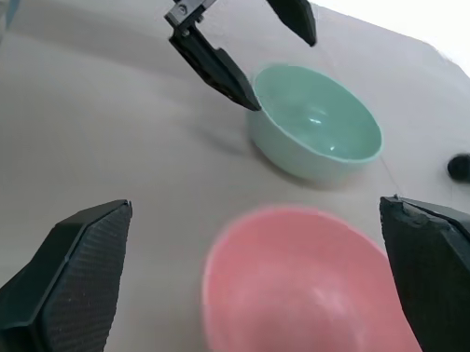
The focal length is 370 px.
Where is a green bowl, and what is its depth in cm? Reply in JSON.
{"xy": [312, 128], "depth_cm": 37.8}
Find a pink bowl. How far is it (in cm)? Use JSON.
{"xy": [304, 318], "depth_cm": 23.9}
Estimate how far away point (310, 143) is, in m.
0.373
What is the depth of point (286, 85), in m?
0.364
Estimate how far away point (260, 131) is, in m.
0.307
